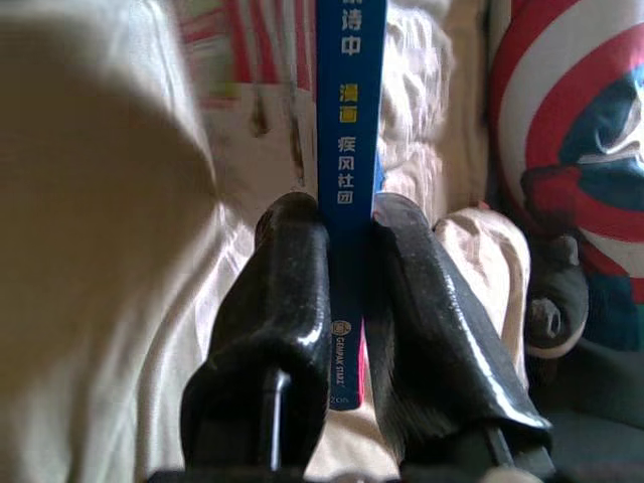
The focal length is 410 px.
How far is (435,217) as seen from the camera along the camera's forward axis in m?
0.55

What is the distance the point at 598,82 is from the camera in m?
0.52

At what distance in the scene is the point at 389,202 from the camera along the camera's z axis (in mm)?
82

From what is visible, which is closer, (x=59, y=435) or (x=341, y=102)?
(x=341, y=102)

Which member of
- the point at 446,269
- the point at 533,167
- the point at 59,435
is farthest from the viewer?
the point at 533,167

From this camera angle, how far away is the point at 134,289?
0.18 m

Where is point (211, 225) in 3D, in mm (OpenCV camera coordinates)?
(-55, -6, 207)

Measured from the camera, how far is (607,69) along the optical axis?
505 millimetres

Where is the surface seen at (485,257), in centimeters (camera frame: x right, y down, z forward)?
(19.1, 2.3, 45.9)

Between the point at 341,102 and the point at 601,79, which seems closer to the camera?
the point at 341,102

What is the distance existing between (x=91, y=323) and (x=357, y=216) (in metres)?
0.14

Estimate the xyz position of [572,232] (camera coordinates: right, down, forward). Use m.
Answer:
(0.397, -0.006, 0.624)

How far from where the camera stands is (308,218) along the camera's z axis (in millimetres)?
74

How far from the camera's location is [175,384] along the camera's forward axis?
191 mm

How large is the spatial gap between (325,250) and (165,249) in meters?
0.14

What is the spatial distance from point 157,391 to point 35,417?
1.77 inches

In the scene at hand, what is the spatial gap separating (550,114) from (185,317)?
58.4 cm

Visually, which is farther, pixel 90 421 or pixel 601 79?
pixel 601 79

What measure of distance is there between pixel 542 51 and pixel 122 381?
0.62m

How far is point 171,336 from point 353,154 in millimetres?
152

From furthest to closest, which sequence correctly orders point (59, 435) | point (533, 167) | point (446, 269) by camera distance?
1. point (533, 167)
2. point (59, 435)
3. point (446, 269)

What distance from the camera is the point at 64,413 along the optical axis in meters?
0.16

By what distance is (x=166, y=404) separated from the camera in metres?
0.19
